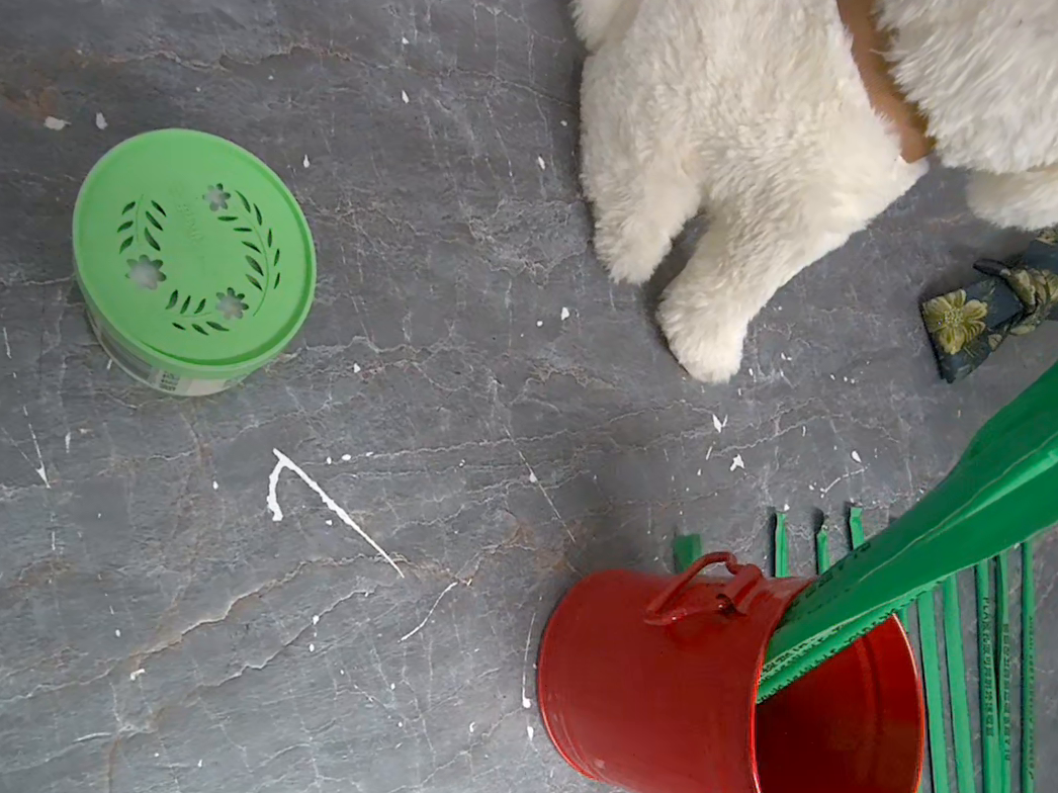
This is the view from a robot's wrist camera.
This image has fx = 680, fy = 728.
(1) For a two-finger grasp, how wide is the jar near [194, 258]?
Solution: roughly 7.0 cm
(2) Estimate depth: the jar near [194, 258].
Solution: roughly 19.8 cm
